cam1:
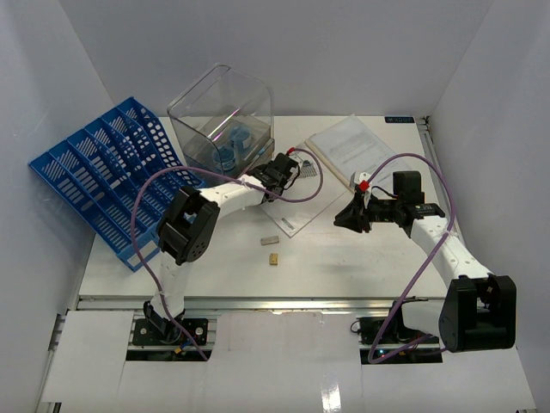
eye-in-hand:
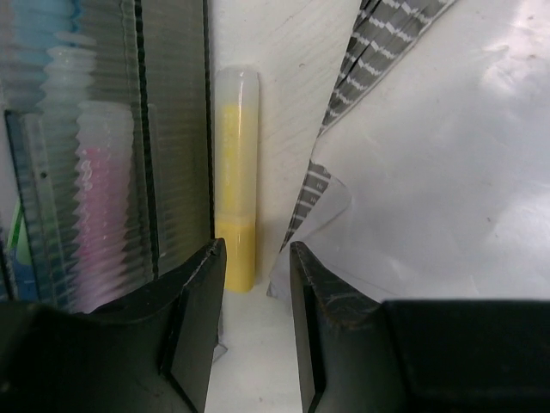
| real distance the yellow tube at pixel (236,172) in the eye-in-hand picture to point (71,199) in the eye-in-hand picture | 2.7 inches. |
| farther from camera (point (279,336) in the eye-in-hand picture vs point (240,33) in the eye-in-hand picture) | Point (279,336) in the eye-in-hand picture. |
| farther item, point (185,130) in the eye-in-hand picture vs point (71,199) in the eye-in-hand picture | Point (185,130) in the eye-in-hand picture. |
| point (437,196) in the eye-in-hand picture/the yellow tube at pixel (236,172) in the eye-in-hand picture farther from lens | The yellow tube at pixel (236,172) in the eye-in-hand picture. |
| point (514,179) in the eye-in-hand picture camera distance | 4.7 inches. |
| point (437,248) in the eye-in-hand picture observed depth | 5.5 inches. |
